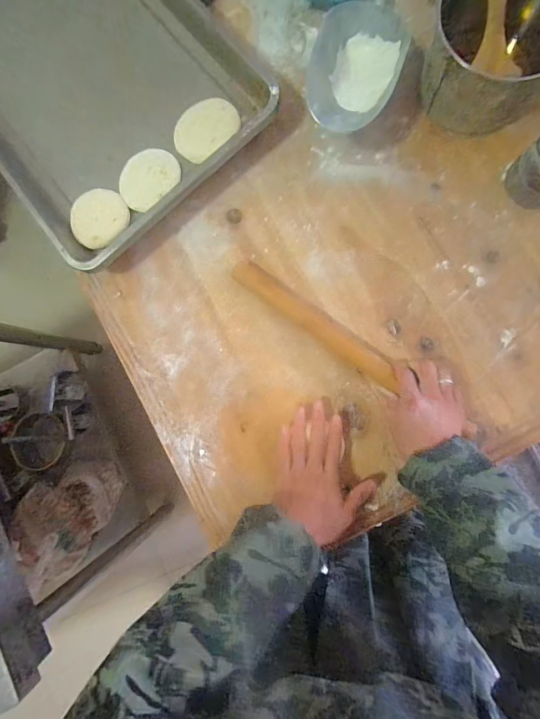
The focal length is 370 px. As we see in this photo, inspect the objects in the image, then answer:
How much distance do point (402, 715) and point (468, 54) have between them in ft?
2.430

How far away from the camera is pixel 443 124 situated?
1.772 feet

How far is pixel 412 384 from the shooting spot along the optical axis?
47.1 cm

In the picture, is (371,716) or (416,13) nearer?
(371,716)

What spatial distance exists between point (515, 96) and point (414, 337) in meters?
0.336

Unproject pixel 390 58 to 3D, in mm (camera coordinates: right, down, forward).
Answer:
(174, -436, 531)

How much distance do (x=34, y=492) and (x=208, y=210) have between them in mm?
988

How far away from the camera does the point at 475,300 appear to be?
0.520 metres

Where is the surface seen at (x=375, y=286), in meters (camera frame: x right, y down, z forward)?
(0.155, -0.107, 0.539)

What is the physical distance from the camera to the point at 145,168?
1.832 feet

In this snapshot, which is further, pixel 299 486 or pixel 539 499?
pixel 539 499

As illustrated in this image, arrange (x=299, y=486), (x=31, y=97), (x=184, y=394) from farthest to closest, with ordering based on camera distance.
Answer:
1. (x=31, y=97)
2. (x=184, y=394)
3. (x=299, y=486)

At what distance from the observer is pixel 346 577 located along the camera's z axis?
22.02 inches

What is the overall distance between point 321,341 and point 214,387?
0.571ft

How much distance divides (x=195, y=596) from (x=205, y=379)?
0.280 m

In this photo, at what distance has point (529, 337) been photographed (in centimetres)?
51.0

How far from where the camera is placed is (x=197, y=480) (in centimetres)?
54.9

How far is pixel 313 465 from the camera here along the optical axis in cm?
49.5

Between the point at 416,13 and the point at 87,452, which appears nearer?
the point at 416,13

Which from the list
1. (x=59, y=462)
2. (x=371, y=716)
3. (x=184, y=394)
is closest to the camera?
(x=371, y=716)

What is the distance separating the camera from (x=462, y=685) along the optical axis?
0.406 m

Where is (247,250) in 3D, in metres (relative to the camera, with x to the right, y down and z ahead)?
(-0.035, -0.169, 0.566)

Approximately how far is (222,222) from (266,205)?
0.075 m
